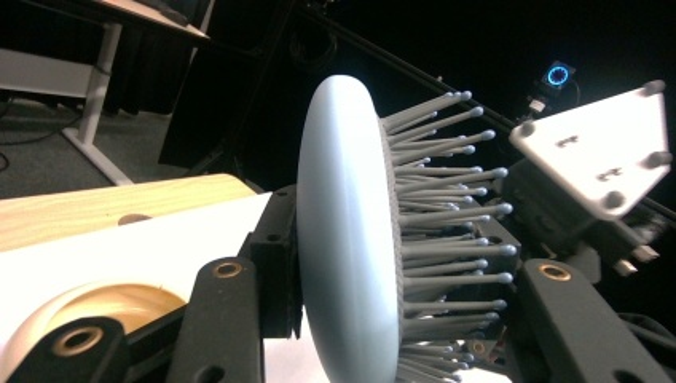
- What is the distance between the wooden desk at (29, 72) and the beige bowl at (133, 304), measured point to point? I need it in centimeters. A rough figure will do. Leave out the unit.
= 157
